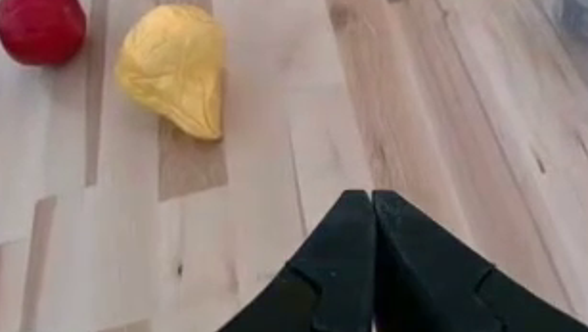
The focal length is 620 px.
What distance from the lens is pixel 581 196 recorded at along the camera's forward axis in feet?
1.097

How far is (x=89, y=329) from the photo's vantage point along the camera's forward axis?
1.199 ft

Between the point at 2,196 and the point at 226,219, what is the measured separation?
167mm

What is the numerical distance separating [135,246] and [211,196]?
5.4 centimetres

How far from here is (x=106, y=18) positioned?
51.0 centimetres

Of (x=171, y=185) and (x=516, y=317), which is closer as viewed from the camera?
(x=516, y=317)

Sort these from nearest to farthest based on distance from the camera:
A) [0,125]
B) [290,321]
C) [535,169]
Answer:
[290,321] < [535,169] < [0,125]

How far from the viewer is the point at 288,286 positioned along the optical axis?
0.071m

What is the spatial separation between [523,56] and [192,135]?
8.61 inches

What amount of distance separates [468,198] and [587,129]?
8.1 centimetres

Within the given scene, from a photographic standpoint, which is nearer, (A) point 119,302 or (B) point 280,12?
(A) point 119,302

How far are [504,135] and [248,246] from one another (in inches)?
6.45

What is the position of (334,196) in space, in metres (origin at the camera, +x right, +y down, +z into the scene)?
(0.024, 0.017, 0.372)

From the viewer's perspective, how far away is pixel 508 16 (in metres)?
0.411

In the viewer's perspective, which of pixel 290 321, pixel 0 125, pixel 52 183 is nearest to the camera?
pixel 290 321

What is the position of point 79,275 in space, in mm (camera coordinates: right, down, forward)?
(-129, 65, 385)

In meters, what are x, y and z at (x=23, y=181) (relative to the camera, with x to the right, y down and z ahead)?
(-0.186, 0.010, 0.435)

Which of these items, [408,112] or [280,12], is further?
[280,12]

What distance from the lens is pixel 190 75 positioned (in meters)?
0.393

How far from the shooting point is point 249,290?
35.3 cm

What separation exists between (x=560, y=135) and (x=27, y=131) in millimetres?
365

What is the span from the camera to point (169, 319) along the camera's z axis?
35.6 cm

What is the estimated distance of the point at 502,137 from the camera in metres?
0.364
